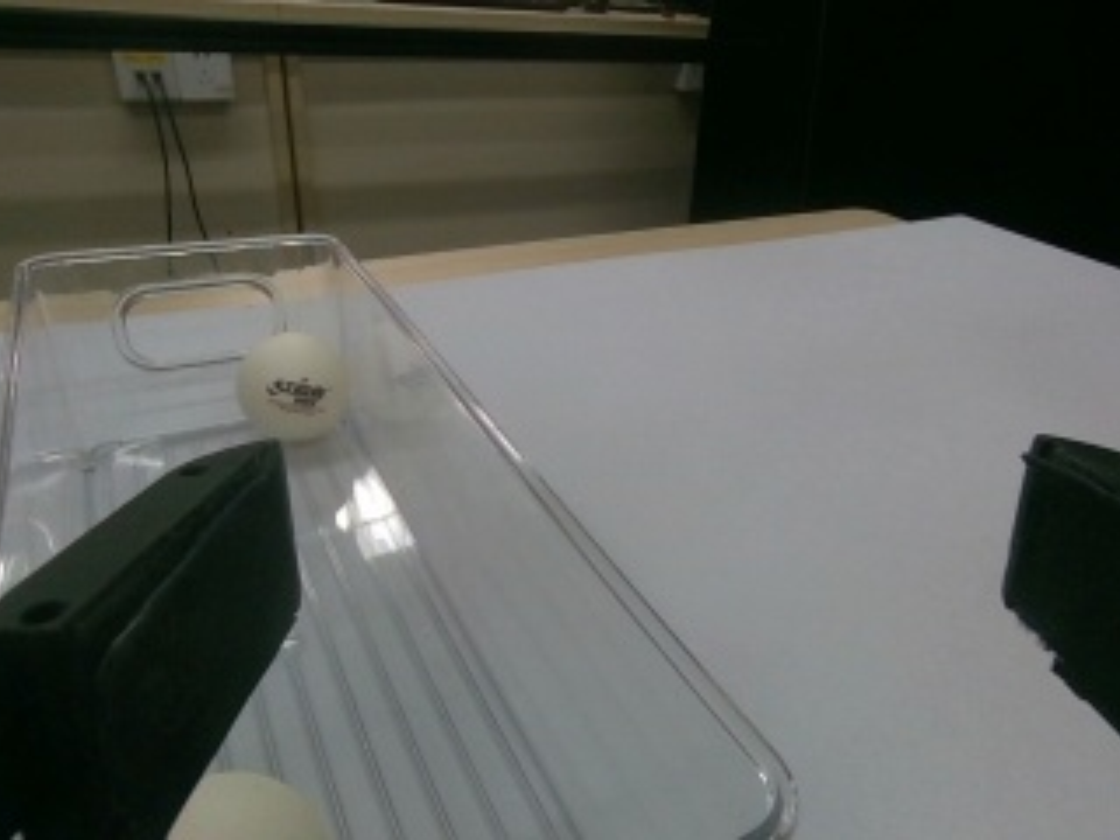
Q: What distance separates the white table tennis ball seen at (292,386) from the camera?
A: It's roughly 27.0 cm from the lens.
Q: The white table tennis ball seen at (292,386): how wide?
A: Roughly 3.6 cm.
